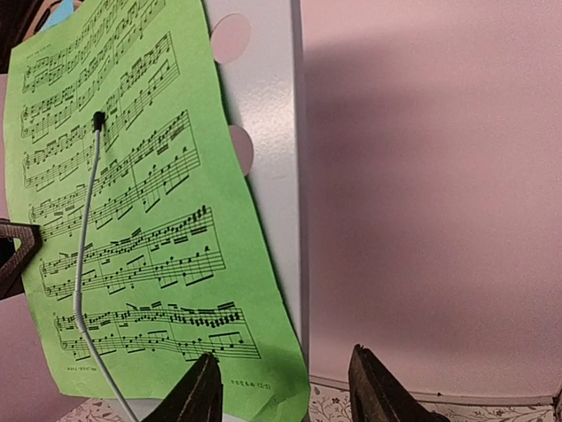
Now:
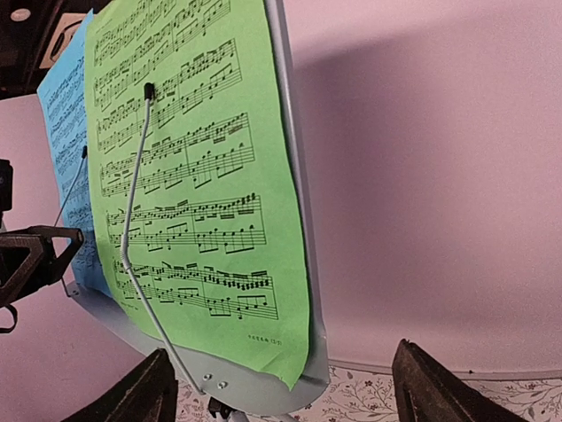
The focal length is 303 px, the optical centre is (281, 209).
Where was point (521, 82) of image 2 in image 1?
[522, 115]
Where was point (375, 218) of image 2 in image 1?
[355, 238]
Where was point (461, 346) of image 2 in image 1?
[431, 370]
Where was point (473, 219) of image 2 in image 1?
[457, 248]
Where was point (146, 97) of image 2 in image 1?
moved
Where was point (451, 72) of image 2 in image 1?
[452, 97]
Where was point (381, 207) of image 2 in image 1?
[363, 227]
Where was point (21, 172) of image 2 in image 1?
out of view
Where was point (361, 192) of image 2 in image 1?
[343, 211]
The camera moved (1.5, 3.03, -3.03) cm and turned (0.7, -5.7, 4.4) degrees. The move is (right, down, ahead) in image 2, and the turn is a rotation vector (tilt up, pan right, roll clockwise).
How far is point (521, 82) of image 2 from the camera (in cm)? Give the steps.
In image 1: (522, 115)
Lens distortion: too large to triangulate
Estimated depth ≈ 34.2 cm
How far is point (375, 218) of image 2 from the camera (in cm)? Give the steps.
In image 1: (355, 238)
Lens distortion: small
Without the rotation = (355, 238) rotated by (-0.7, 5.7, -4.4) degrees = (390, 236)
Disparity in y = 236 − 218 = 18 px
Pixels from centre = 236 − 209 = 27 px
Depth = (focal length × move down − pixels from centre × move ahead) ÷ disparity = (303 × 3.03 − 27 × (-3.03)) ÷ 18 = (918.09 − (-81.81)) ÷ 18 = 999.9 ÷ 18 = 55.5 cm
